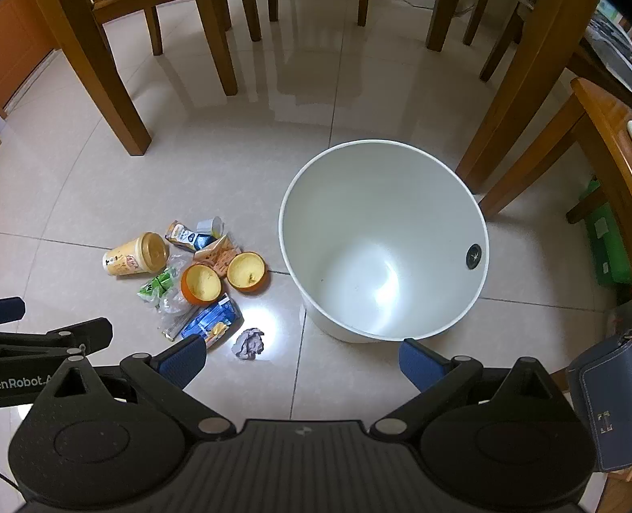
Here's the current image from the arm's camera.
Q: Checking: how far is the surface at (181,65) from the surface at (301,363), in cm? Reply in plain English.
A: It's about 109.4 cm.
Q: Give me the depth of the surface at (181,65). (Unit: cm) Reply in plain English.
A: 86.2 cm.
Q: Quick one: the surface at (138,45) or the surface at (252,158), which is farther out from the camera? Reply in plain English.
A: The surface at (138,45) is the farther one.
